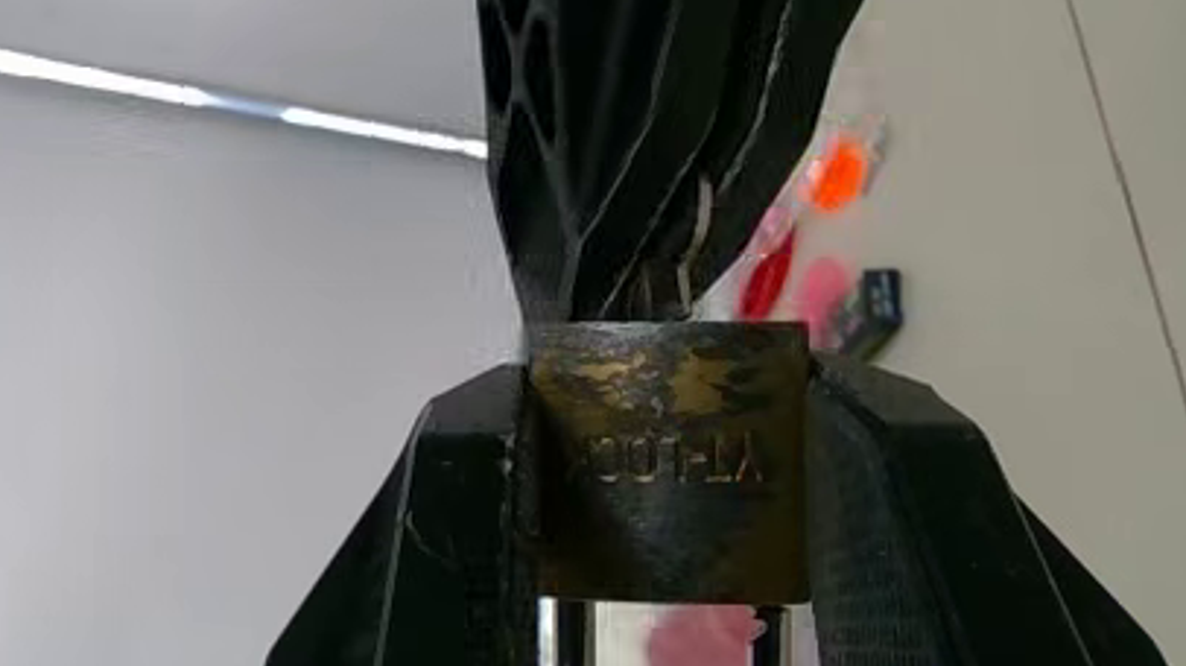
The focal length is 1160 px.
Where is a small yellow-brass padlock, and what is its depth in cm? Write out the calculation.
Position in the image: (667, 465)
Endpoints: (664, 602), (668, 321)
Size in pixels = √((668 - 664)² + (602 - 321)²) = 281 px
Physical size ≈ 2.4 cm
Distance from the camera = focal length × physical size / size in pixels = 1160 × 2.4 / 281 = 9.9 cm
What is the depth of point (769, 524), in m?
0.095
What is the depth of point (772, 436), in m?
0.094
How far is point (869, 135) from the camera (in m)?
0.528
